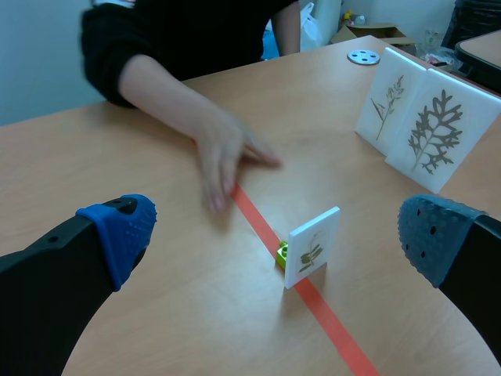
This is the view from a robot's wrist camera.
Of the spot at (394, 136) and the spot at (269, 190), the spot at (394, 136) is higher.
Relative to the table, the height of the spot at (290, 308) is 0.0 centimeters.
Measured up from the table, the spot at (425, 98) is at 11.4 centimeters.
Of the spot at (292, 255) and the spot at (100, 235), the spot at (100, 235) is higher.
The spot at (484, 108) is 13.3 centimeters above the table.
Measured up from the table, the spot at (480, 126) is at 11.3 centimeters.
